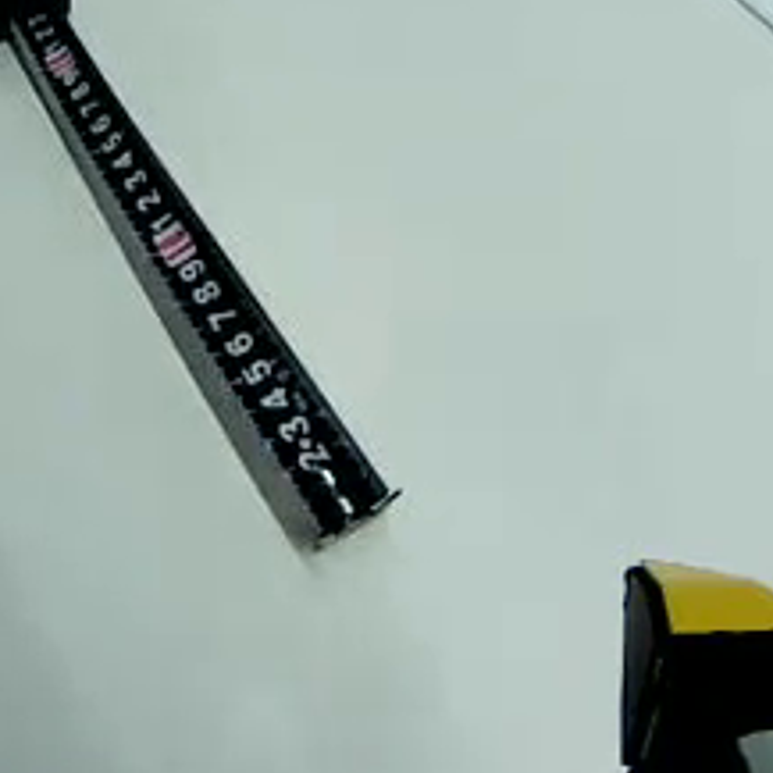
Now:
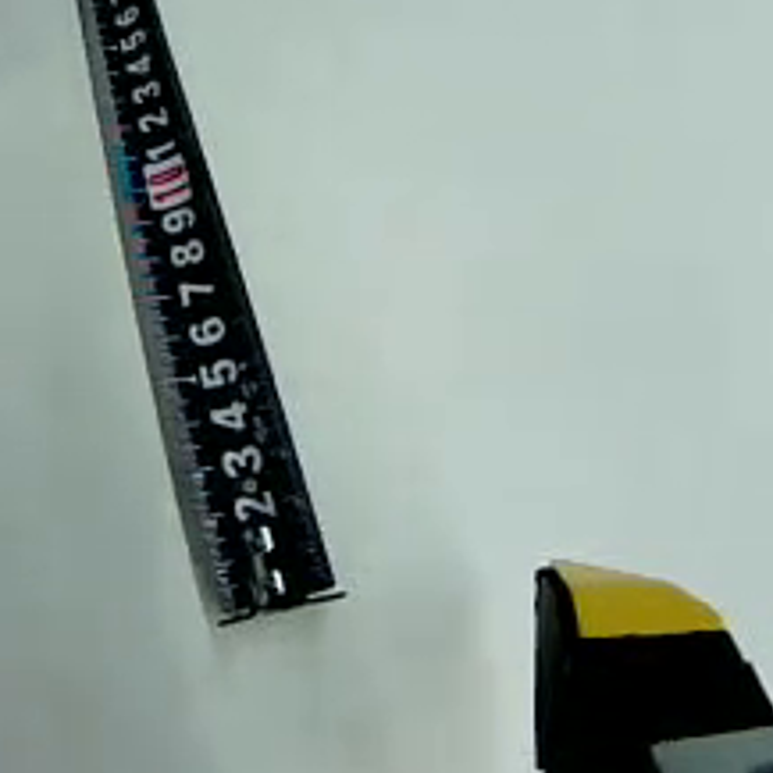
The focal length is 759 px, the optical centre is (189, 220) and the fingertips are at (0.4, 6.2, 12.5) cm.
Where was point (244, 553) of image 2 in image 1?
[318, 493]
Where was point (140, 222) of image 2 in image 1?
[162, 278]
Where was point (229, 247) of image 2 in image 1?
[239, 280]
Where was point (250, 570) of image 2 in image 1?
[327, 503]
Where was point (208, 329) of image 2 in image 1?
[239, 343]
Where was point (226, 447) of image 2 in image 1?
[279, 421]
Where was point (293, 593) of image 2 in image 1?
[361, 508]
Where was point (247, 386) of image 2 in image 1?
[281, 374]
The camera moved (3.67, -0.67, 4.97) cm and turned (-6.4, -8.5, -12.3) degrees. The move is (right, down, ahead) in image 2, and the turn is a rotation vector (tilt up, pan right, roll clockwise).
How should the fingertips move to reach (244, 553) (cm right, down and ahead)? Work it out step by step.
In image 1: (318, 493)
Lens distortion: large, but it mostly cancels out here
With the camera's turn undone = (318, 493) rotated by (6.4, 8.5, 12.3) degrees = (377, 441)
Disparity in x = 377 − 244 = 133 px
Pixels from centre = 377 − 189 = 188 px
Depth = (focal length × move right − pixels from centre × move ahead) / disparity = (759 × 3.67 − 188 × 4.97) / 133 = (2785.53 − 934.36) / 133 = 1851.17 / 133 = 13.9 cm
Right of the camera ≈ 1.1 cm
Down from the camera ≈ 6.6 cm
From the fingertips = (right, down, depth) − fingertips = (1.1, 6.6, 13.9) − (0.4, 6.2, 12.5) = (0.7, 0.4, 1.4) cm
Between the fingers? maybe
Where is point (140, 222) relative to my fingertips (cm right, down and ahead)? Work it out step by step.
In image 1: (162, 278)
Lens distortion: small
With the camera's turn undone = (162, 278) rotated by (6.4, 8.5, 12.3) degrees = (271, 199)
Disparity in x = 271 − 140 = 131 px
Pixels from centre = 271 − 189 = 82 px
Depth = (focal length × move right − pixels from centre × move ahead) / disparity = (759 × 3.67 − 82 × 4.97) / 131 = (2785.53 − 407.54) / 131 = 2377.99 / 131 = 18.2 cm
Right of the camera = (x − centre x) × depth / focal length = (140 − 189) × 18.2 / 759 = -1.2 cm
Down from the camera = (y − centre y) × depth / focal length = (222 − 220) × 18.2 / 759 = 0.0 cm
From the fingertips = (right, down, depth) − fingertips = (-1.2, 0.0, 18.2) − (0.4, 6.2, 12.5) = (-1.6, -6.2, 5.7) cm
Between the fingers? no
